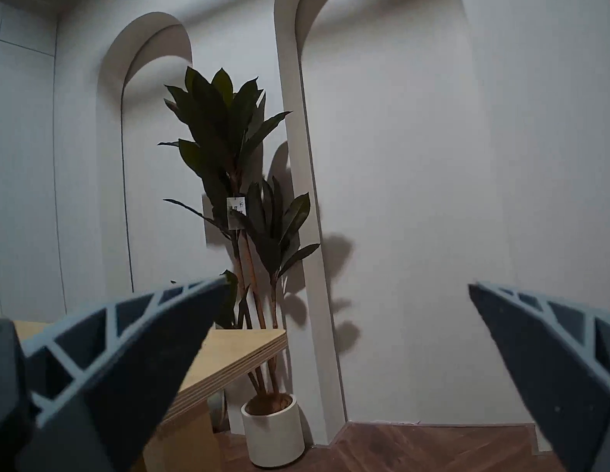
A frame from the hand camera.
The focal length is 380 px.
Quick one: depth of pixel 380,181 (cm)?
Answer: 157.9 cm
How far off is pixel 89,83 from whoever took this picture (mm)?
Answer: 2181 mm
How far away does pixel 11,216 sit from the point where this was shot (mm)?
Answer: 2100 mm
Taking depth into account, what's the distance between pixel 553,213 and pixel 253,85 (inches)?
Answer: 44.7 in
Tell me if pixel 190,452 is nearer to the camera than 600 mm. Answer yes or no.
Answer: yes
